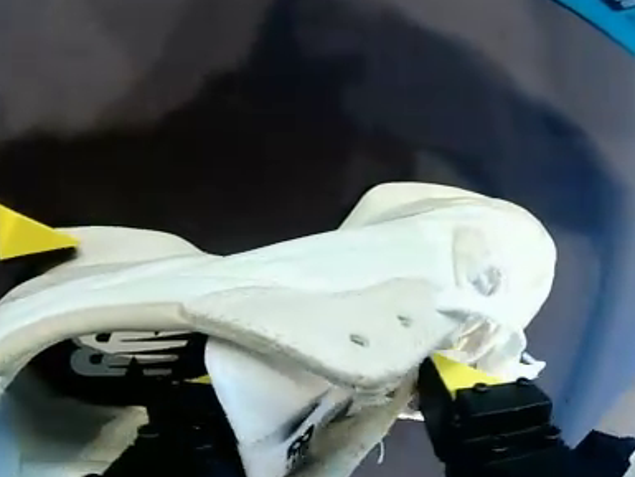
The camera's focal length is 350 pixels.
How far is the surface at [574, 152] from me, looking through this camera (centimeters)? Answer in JSON. Answer: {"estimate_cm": 25.2}
How far from the camera would you say the surface at [78, 174] is (centimeters)? Answer in JSON. Answer: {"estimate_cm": 13.2}
Can you measure the surface at [530, 288] to the surface at [78, 174] (centimeters)? Answer in JSON. Answer: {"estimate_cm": 21.9}
How far away does the surface at [299, 296] sit from the point where this was shot (centimeters)? Answer in JSON. Answer: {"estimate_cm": 8.5}
